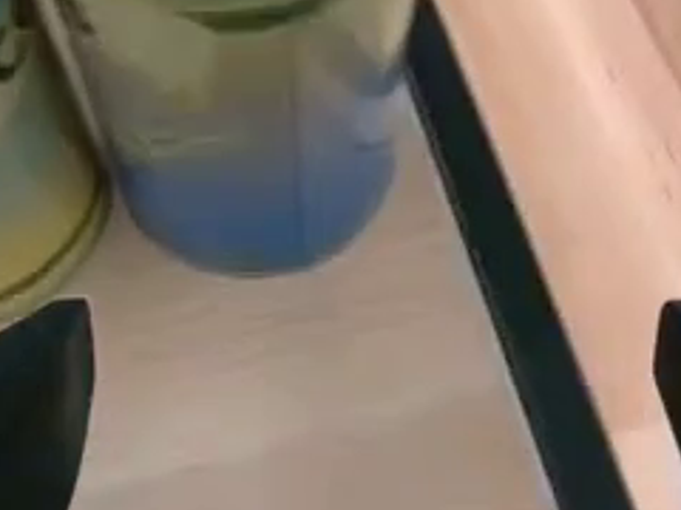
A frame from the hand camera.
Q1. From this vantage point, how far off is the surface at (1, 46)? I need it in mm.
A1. about 143 millimeters

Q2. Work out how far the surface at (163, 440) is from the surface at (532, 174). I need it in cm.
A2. about 24.4 centimeters

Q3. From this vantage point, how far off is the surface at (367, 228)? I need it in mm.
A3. about 219 millimeters

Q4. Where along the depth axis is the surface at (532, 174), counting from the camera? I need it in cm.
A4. about 39.7 centimeters

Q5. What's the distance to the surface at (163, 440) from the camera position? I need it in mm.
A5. about 198 millimeters

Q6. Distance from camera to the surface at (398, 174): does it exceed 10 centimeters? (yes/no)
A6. yes

